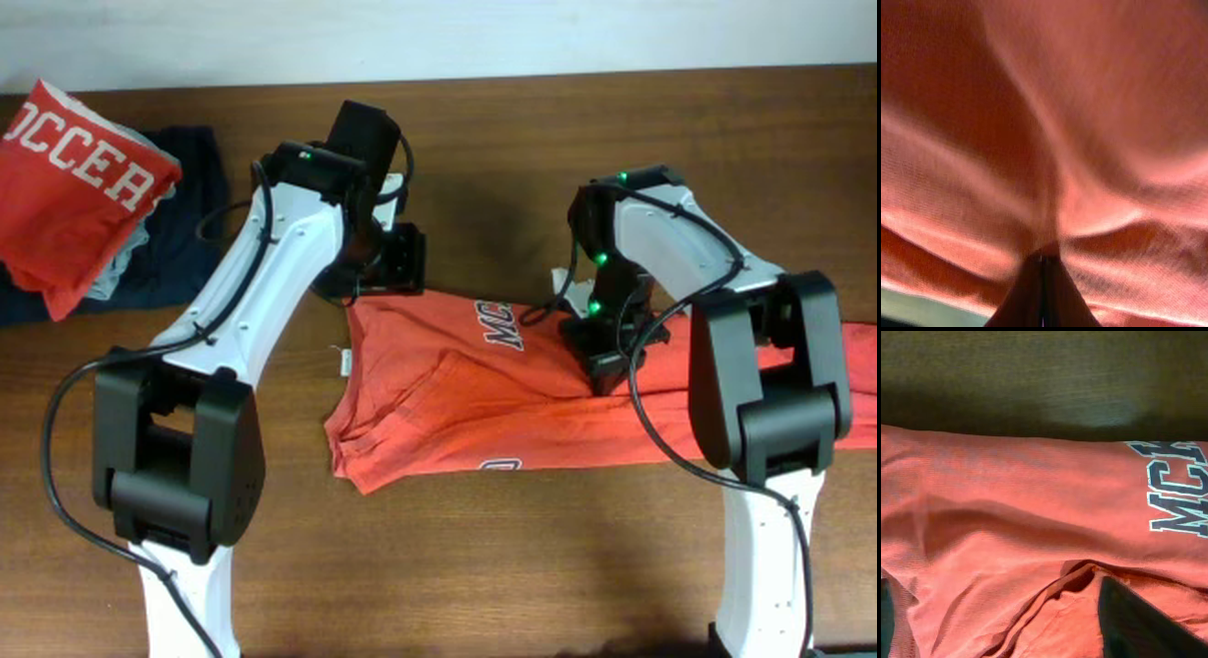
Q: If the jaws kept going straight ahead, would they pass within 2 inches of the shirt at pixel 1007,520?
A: yes
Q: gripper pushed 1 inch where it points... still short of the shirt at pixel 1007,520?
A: yes
